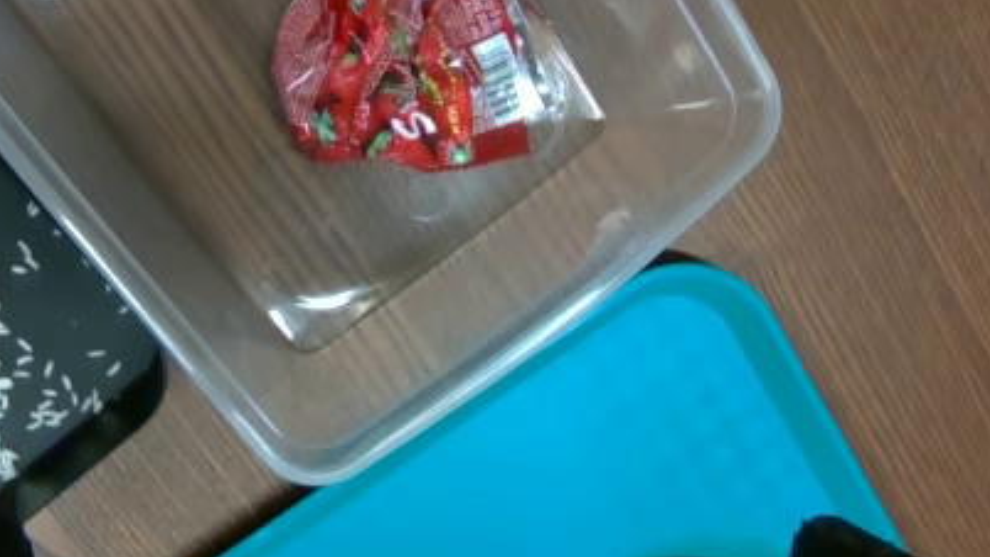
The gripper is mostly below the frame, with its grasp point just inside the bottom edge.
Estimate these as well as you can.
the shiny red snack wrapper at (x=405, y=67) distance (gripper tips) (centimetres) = 22
